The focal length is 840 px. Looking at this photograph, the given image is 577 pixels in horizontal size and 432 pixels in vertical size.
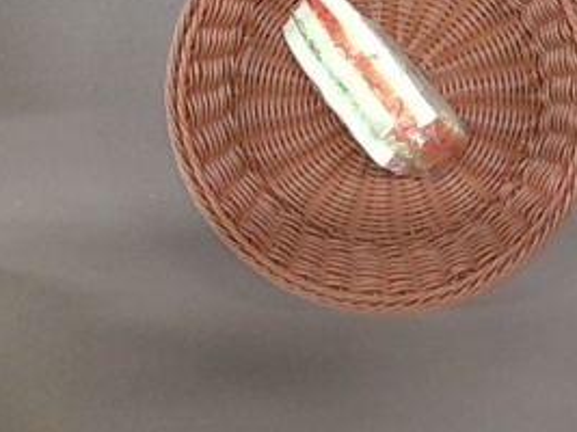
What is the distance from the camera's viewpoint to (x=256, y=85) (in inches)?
24.02

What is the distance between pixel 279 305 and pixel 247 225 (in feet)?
0.284

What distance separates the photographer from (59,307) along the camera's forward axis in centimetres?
68.1

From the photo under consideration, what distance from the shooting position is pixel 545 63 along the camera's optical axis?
56.7cm

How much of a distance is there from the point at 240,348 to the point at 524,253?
9.39 inches

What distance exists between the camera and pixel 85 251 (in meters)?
0.668

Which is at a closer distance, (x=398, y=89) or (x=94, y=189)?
(x=398, y=89)

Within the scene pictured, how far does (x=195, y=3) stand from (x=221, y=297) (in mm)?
227

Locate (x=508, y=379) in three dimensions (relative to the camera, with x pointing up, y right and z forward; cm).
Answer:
(-13.0, 17.5, 64.8)

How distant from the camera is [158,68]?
2.059 feet

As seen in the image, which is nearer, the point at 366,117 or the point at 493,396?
the point at 366,117

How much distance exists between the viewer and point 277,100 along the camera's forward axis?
0.610m

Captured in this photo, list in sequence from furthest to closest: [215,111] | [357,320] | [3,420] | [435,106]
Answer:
[3,420] > [357,320] > [215,111] > [435,106]

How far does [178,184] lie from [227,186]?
5.8 centimetres

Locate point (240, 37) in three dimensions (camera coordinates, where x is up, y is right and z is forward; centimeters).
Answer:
(12.5, -3.2, 59.8)

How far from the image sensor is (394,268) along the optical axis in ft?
1.983

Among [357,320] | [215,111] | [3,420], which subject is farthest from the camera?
[3,420]

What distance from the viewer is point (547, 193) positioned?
56.4cm

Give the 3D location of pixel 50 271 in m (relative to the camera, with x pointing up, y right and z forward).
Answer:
(-0.043, -0.183, 0.675)

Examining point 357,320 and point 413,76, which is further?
point 357,320

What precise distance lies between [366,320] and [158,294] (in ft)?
0.535

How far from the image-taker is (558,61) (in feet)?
1.821

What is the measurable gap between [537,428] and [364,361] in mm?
151
